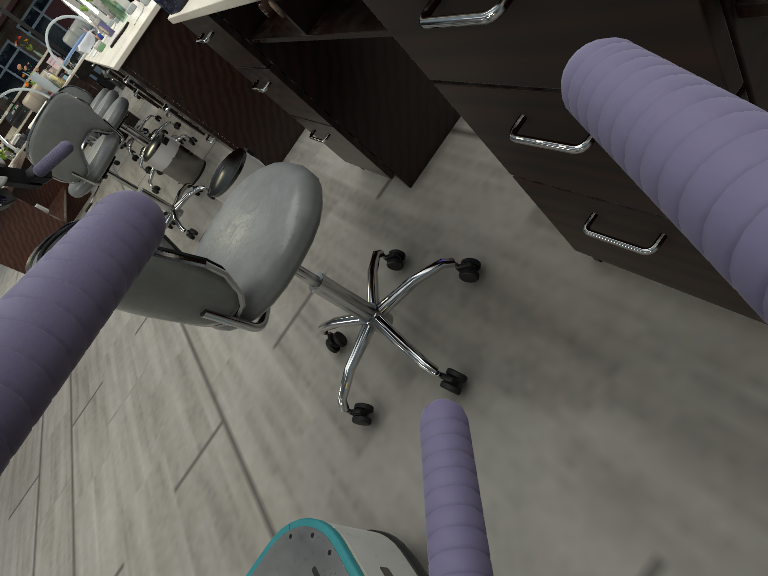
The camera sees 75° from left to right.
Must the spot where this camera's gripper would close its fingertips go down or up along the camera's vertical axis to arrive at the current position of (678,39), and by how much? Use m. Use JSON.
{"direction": "up", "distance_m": 0.167}

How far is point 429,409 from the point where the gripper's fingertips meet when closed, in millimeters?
59

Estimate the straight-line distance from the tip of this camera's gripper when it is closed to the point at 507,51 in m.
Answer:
0.445

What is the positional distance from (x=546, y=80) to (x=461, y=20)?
12.1 centimetres

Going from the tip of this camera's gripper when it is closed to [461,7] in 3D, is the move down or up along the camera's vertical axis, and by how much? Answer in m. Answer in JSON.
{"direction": "up", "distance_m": 0.263}

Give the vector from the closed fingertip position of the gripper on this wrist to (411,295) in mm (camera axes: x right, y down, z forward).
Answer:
(74, 30, 1218)

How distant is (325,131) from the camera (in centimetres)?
150.8

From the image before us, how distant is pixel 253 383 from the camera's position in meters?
1.685

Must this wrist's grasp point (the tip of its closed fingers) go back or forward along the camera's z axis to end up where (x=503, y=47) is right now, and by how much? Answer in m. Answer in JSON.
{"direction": "forward", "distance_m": 0.359}

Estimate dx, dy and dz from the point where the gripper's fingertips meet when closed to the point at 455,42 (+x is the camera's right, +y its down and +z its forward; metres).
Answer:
(0.078, -0.262, 0.410)

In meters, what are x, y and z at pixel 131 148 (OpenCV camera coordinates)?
(-2.413, -1.333, 4.758)

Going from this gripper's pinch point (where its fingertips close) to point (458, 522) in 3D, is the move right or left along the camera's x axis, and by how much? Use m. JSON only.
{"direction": "right", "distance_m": 0.019}

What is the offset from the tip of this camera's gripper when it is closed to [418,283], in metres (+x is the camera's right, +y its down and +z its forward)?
(0.082, -0.002, 1.056)

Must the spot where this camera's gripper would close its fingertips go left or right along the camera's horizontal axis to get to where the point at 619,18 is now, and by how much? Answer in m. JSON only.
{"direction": "right", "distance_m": 0.174}

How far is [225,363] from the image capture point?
1.875 m

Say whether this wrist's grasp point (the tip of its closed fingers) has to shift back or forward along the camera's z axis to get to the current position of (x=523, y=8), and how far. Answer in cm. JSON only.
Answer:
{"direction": "forward", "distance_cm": 28.7}

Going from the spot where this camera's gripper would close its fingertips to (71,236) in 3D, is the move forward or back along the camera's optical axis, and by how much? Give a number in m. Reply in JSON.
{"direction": "back", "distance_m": 0.036}

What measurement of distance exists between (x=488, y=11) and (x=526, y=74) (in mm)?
125

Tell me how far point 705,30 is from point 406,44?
37.8cm

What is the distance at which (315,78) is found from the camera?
1.303 meters
